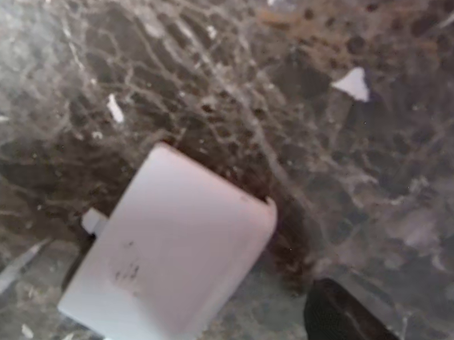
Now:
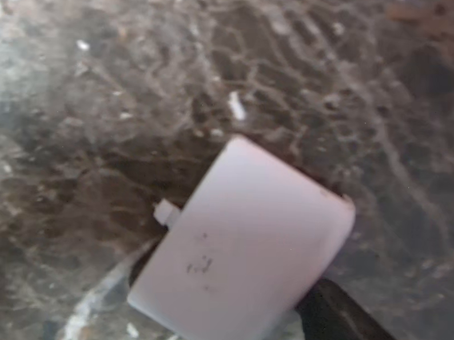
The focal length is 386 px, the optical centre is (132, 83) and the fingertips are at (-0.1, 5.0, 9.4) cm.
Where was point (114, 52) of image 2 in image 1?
out of view
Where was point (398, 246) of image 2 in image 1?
[281, 243]
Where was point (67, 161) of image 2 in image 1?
out of view
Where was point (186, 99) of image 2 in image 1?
[64, 102]
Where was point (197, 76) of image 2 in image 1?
[73, 78]
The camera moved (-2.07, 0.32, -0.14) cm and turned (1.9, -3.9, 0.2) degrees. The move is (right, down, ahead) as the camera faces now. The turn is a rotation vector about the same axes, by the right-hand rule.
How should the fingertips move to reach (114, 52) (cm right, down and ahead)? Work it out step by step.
Same point in image 1: out of view, so can't triangulate
Depth by eye ≈ 8.2 cm
Right of the camera = (x − centre x) × depth ÷ focal length = (114 − 132) × 8.2 ÷ 386 = -0.4 cm
Down from the camera = (y − centre y) × depth ÷ focal length = (52 − 83) × 8.2 ÷ 386 = -0.7 cm
From the fingertips = (right, down, depth) − fingertips = (-0.4, -0.7, 8.2) − (-0.1, 5.0, 9.4) = (-0.3, -5.7, -1.2) cm
Between the fingers? no
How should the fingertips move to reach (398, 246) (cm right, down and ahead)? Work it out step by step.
Same point in image 1: (281, 243)
Lens distortion: small
With the camera's turn undone = (281, 243) rotated by (-1.9, 3.9, -0.2) degrees = (315, 263)
Parallax in x = 315 − 398 = -83 px
Pixels from centre = 315 − 132 = 183 px
Depth = (focal length × move right − pixels from centre × move ahead) ÷ parallax = (386 × (-2.07) − 183 × (-0.14)) ÷ (-83) = (-799.02 − (-25.62)) ÷ (-83) = -773.4 ÷ (-83) = 9.3 cm
Right of the camera ≈ 6.5 cm
Down from the camera ≈ 3.7 cm
From the fingertips = (right, down, depth) − fingertips = (6.5, 3.7, 9.3) − (-0.1, 5.0, 9.4) = (6.6, -1.3, -0.1) cm
Between the fingers? no
